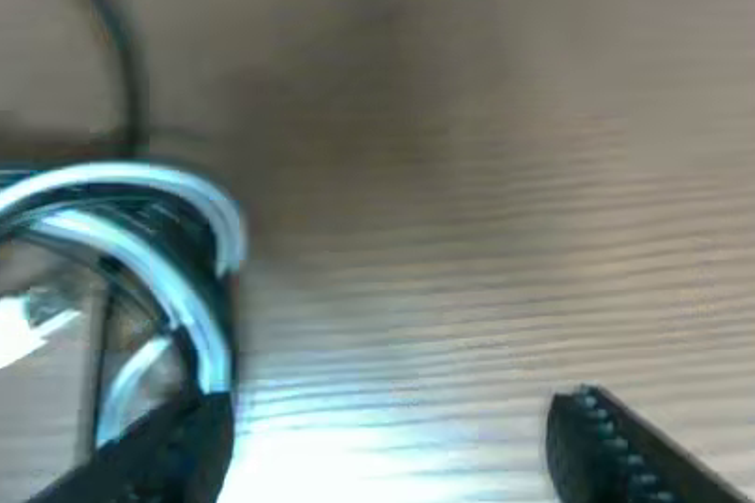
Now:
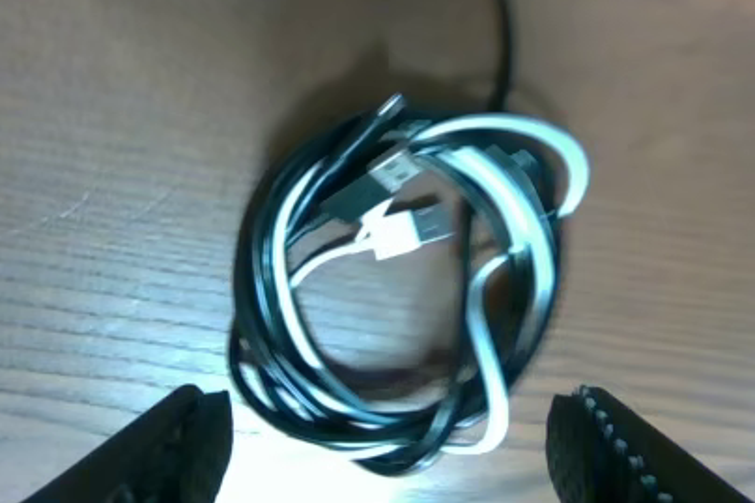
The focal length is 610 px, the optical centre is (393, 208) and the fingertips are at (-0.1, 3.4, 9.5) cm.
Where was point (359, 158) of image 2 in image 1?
out of view
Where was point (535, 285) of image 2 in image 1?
[203, 370]
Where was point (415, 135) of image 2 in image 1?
out of view
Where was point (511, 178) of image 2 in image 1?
[136, 238]
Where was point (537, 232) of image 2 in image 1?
[192, 299]
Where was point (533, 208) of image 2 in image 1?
[179, 269]
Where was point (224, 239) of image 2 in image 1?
out of view
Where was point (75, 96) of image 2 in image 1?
out of view
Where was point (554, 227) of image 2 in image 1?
[218, 288]
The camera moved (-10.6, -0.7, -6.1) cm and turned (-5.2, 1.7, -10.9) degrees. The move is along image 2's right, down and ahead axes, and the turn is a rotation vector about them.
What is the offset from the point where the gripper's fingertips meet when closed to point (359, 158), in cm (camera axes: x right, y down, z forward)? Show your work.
Match in image 1: out of view, so can't triangulate
Depth by eye ≈ 19.8 cm
Right of the camera = (x − centre x) × depth ÷ focal length = (359 − 393) × 19.8 ÷ 610 = -1.1 cm
Down from the camera = (y − centre y) × depth ÷ focal length = (158 − 208) × 19.8 ÷ 610 = -1.6 cm
From the fingertips = (right, down, depth) − fingertips = (-1.1, -1.6, 19.8) − (-0.1, 3.4, 9.5) = (-1.0, -5.0, 10.3) cm
Between the fingers? no
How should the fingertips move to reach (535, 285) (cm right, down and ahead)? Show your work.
Match in image 1: (203, 370)
Lens distortion: small
Without the rotation = (203, 370) rotated by (5.2, -1.7, 10.9) degrees = (165, 274)
Disparity in x = 165 − 535 = -370 px
Pixels from centre = 165 − 393 = -228 px
Depth = (focal length × move right − pixels from centre × move ahead) ÷ disparity = (610 × (-10.6) − (-228) × (-6.1)) ÷ (-370) = (-6466 − 1390.8) ÷ (-370) = -7856.8 ÷ (-370) = 21.2 cm
Right of the camera = (x − centre x) × depth ÷ focal length = (535 − 393) × 21.2 ÷ 610 = 4.9 cm
Down from the camera = (y − centre y) × depth ÷ focal length = (285 − 208) × 21.2 ÷ 610 = 2.7 cm
From the fingertips = (right, down, depth) − fingertips = (4.9, 2.7, 21.2) − (-0.1, 3.4, 9.5) = (5.0, -0.7, 11.7) cm
Between the fingers? no
